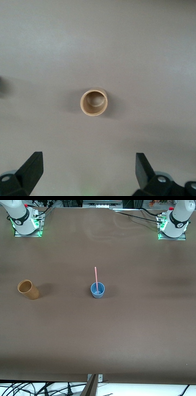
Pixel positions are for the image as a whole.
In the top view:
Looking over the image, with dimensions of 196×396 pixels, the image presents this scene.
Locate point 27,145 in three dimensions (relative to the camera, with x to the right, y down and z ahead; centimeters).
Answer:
(-28.7, 19.4, 64.5)

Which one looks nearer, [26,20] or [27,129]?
[26,20]

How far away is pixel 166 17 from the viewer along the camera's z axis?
0.543 metres

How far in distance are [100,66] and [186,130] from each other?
1.349 feet

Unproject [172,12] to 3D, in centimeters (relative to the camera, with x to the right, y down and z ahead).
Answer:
(25.9, -29.6, 53.9)

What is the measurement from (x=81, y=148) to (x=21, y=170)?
0.537m

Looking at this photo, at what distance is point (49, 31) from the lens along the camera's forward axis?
1.879 ft

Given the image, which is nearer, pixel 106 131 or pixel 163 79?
pixel 163 79

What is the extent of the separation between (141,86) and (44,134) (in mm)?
422

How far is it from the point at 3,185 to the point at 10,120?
0.608 metres

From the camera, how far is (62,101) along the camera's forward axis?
0.610m

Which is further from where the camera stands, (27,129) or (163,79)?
(27,129)

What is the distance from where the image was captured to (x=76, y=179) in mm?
656

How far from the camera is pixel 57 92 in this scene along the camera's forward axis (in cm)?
60.6

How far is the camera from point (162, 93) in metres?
0.583

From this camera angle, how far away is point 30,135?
25.12 inches

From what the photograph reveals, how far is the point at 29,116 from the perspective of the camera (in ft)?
2.056
